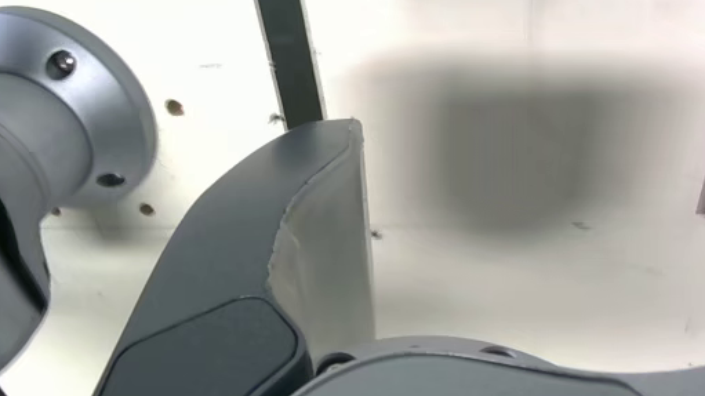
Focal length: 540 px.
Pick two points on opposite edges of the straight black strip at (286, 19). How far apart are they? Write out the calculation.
True span ≈ 1.9 cm
Opposite edges: (261, 25), (303, 16)
Apparent span = √((303 - 261)² + (25 - 16)²) = 43 px
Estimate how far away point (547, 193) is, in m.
0.26
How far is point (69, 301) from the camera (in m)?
0.35
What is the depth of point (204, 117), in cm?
25.9
